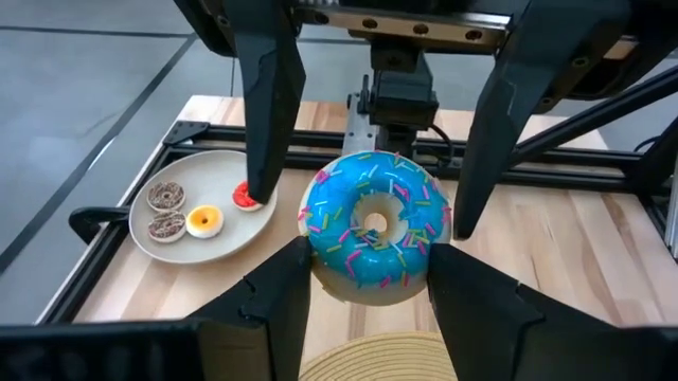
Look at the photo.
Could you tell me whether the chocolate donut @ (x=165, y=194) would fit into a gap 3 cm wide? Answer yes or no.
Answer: no
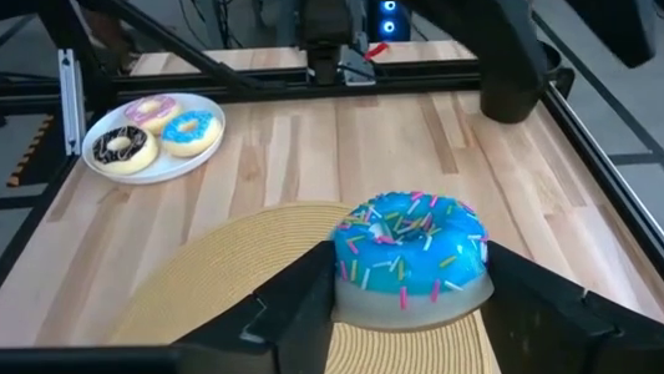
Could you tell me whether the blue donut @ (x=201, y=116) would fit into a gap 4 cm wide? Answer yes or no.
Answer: no
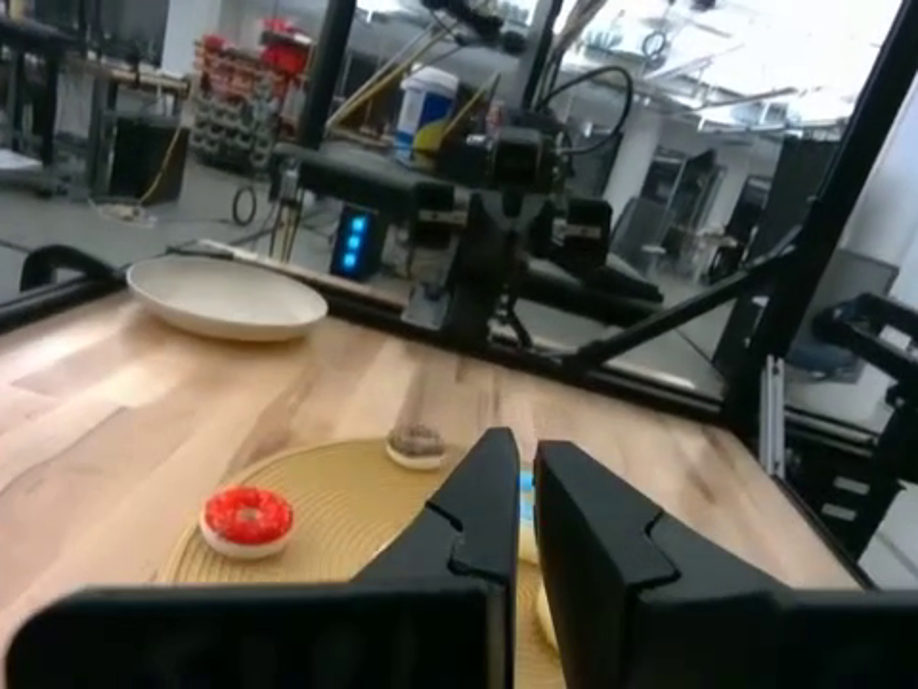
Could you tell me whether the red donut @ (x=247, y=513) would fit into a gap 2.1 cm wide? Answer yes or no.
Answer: no
